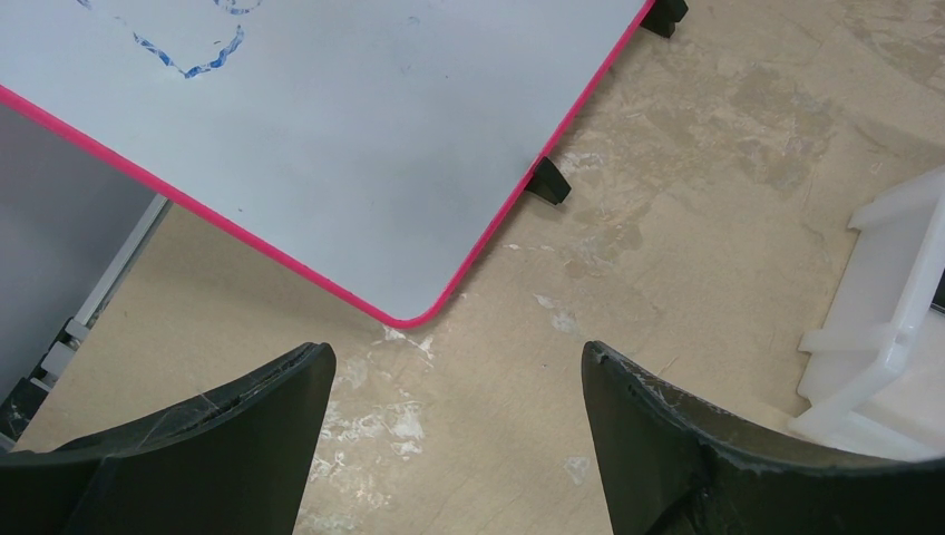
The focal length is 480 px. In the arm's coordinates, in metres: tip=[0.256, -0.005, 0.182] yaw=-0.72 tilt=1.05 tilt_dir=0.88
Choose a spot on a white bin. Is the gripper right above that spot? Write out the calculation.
White bin: at (870, 385)
Where the gripper would land: (480, 367)
Error right in the image ≈ 0.196 m
Error up in the image ≈ -0.011 m
Image right, in the arm's axes = (cos(yaw), sin(yaw)) = (cos(-0.72), sin(-0.72)) = (0.752, -0.659)
Image up, in the arm's axes = (-sin(yaw), cos(yaw)) = (0.659, 0.752)
Move = error right × image right + error up × image up = 0.196 × (0.752, -0.659) + (-0.011) × (0.659, 0.752) = (0.140, -0.137) m
Target = tip + move = (0.256, -0.005) + (0.140, -0.137) = (0.396, -0.142) m
Distance to move = √(0.140² + (-0.137)²) = 0.196 m
Lined up (within 0.02 m)? 0.196 ≥ 0.02, so no
